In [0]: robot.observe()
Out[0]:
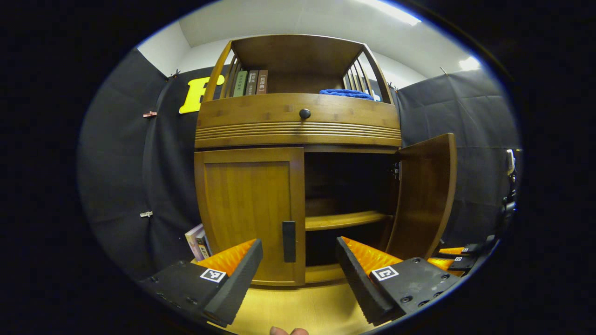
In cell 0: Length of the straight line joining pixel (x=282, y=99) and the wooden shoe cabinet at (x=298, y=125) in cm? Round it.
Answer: About 9 cm
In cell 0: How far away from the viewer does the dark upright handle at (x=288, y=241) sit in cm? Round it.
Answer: About 32 cm
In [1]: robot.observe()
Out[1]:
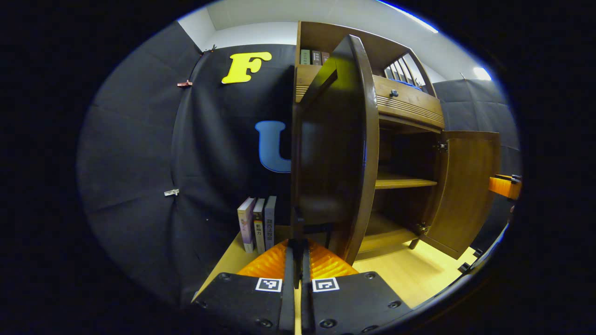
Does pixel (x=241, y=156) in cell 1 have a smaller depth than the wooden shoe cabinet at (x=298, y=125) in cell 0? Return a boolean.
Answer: False
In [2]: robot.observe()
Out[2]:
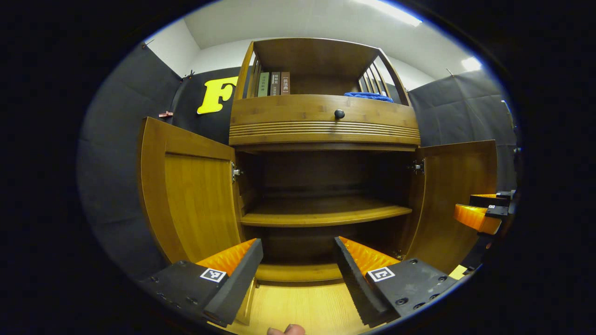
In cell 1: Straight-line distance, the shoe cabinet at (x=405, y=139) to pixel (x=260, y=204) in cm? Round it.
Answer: About 79 cm
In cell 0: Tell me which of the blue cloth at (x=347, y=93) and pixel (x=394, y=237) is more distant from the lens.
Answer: The blue cloth at (x=347, y=93)
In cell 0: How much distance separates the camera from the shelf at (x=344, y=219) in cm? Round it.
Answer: About 39 cm
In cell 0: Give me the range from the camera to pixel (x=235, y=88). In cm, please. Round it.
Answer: About 53 cm
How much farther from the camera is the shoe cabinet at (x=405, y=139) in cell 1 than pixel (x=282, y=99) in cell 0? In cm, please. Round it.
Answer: 27 cm
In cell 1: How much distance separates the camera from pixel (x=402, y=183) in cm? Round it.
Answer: About 40 cm
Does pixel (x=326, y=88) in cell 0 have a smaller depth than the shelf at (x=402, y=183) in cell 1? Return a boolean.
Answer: False
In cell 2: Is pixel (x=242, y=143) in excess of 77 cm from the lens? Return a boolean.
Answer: False
